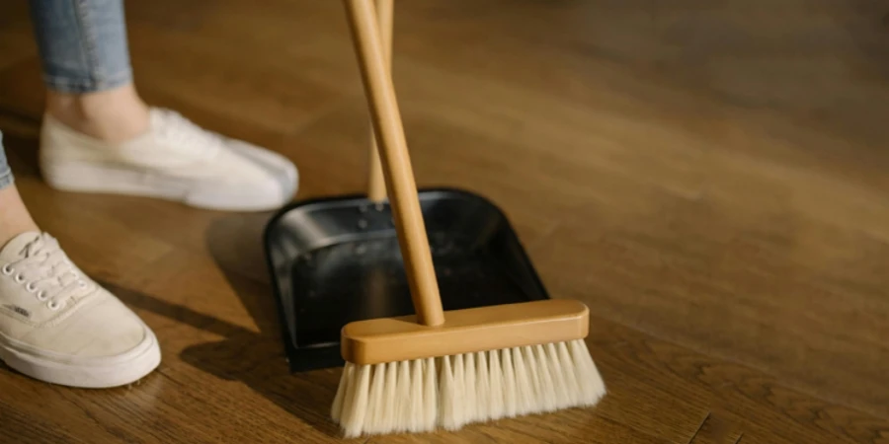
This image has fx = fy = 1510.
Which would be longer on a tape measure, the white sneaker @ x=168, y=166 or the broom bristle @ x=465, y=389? the white sneaker
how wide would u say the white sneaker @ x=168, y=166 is approximately 0.09 m
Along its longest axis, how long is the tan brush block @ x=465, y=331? approximately 0.20 m
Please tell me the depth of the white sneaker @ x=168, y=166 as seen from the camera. approximately 1.54 m
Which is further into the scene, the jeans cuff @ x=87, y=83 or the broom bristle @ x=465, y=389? the jeans cuff
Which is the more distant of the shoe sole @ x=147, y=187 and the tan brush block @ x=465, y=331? the shoe sole
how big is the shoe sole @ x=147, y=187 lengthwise approximately 0.25 m
